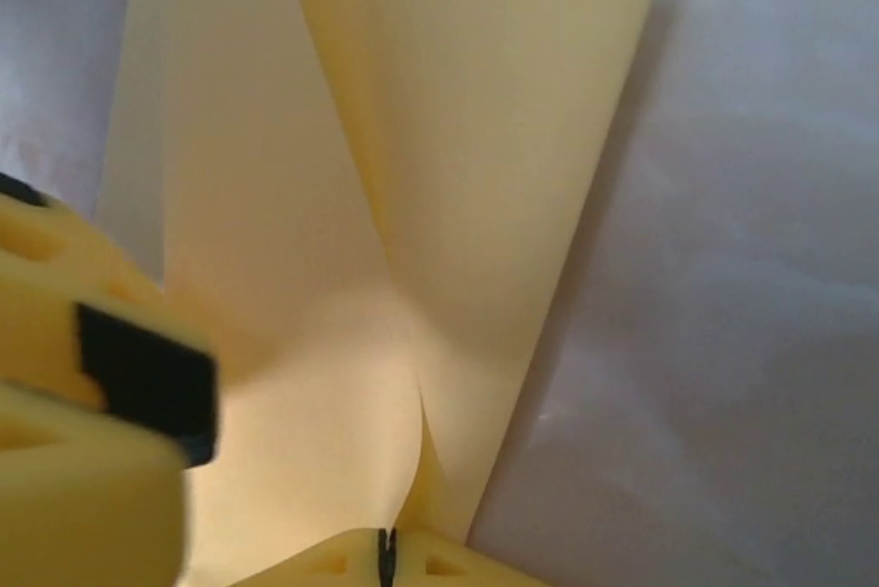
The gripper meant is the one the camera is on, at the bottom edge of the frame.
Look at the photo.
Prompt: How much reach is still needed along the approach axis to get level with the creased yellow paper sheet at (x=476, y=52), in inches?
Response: 0.6 inches

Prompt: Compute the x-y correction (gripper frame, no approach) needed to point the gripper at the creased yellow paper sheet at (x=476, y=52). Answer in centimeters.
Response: 1.0 centimeters to the right, then 6.5 centimeters up

